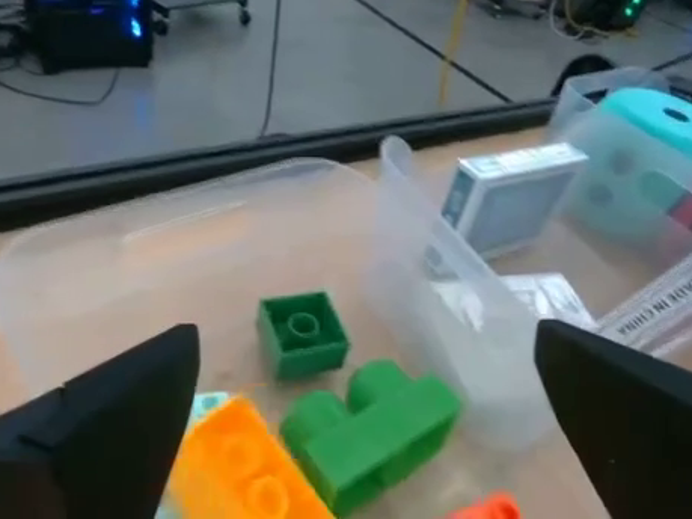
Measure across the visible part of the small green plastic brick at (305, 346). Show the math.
Actual size ~ 3.6 cm
Opposite edges: (293, 296), (313, 375)
Apparent size = sqrt((313 - 293)**2 + (375 - 296)**2) = 81 px
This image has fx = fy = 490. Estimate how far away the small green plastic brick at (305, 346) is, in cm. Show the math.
Distance = focal length * actual size / apparent size = 490 * 3.6 / 81 = 21.8 cm
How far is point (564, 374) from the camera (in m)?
0.10
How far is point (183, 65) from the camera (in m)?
2.28
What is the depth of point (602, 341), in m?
0.09
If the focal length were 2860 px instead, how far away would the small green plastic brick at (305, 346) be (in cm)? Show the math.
Distance = focal length * actual size / apparent size = 2860 * 3.6 / 81 = 127.1 cm
